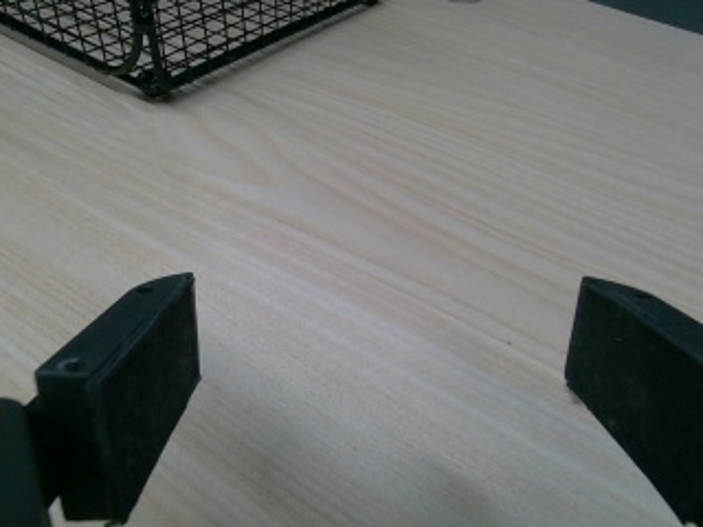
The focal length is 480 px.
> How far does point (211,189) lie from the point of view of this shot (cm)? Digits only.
17.3
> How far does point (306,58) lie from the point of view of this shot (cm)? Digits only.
24.9
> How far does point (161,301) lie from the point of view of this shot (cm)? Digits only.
7.9
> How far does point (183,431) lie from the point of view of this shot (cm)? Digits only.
11.5
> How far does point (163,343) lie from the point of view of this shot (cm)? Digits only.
7.8
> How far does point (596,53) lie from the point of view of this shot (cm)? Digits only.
30.1
